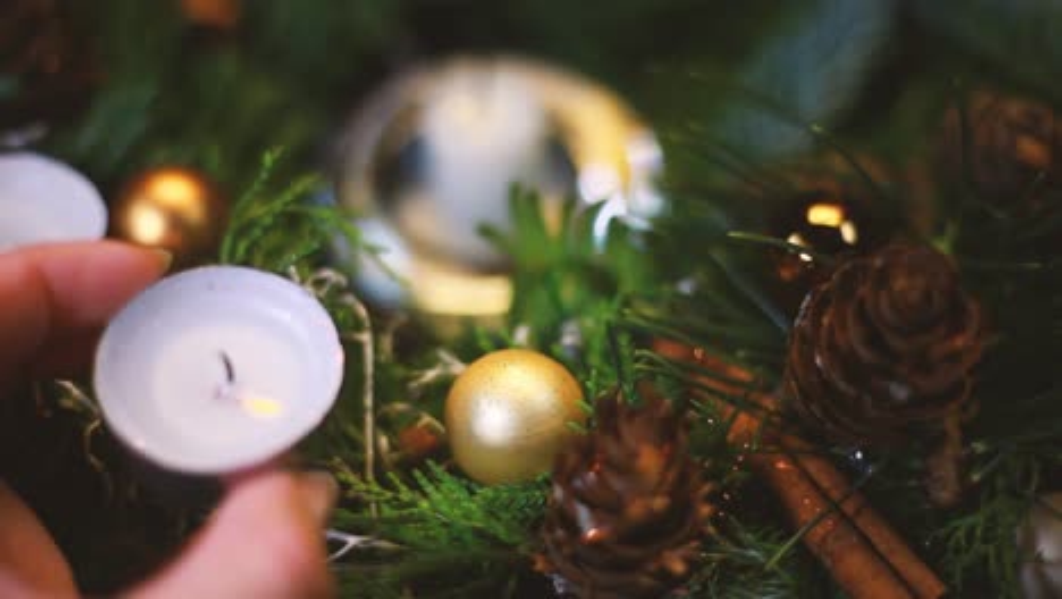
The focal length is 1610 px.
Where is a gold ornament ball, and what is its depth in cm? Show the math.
Location: (511, 416)
Edge pixels: (461, 466), (561, 366)
Span in the image = √((561 − 461)² + (466 − 366)²) = 141 px
Physical span ≈ 2.4 cm
Depth = focal length × physical span / span in the image = 1610 × 2.4 / 141 = 27.4 cm
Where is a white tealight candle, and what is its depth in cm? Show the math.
Location: (218, 368)
Edge pixels: (98, 393), (341, 346)
Span in the image = √((341 − 98)² + (393 − 346)²) = 248 px
Physical span ≈ 4.0 cm
Depth = focal length × physical span / span in the image = 1610 × 4.0 / 248 = 26.0 cm
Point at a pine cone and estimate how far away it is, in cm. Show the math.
Location: (883, 348)
Edge pixels: (813, 427), (951, 268)
Span in the image = √((951 − 813)² + (427 − 268)²) = 211 px
Physical span ≈ 3.2 cm
Depth = focal length × physical span / span in the image = 1610 × 3.2 / 211 = 24.4 cm
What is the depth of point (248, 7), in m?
0.393
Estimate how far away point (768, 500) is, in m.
0.281
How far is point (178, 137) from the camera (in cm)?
34.7
